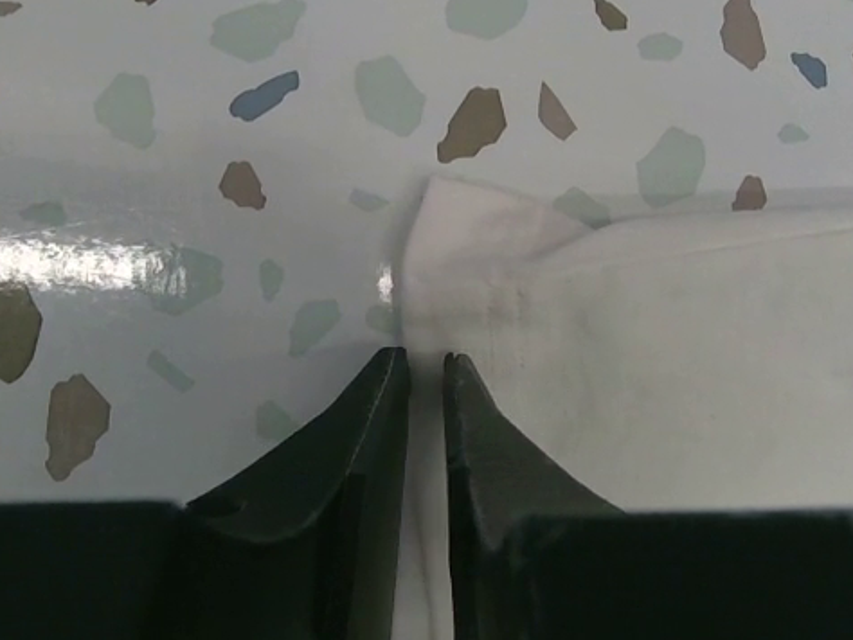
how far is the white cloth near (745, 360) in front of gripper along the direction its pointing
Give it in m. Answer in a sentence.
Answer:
The white cloth near (745, 360) lies ahead of the gripper tips, along the gripper axis, by 0.014 m.
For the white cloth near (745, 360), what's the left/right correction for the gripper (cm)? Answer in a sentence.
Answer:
Taken left-right from the claw, the white cloth near (745, 360) is located 7.8 cm right.
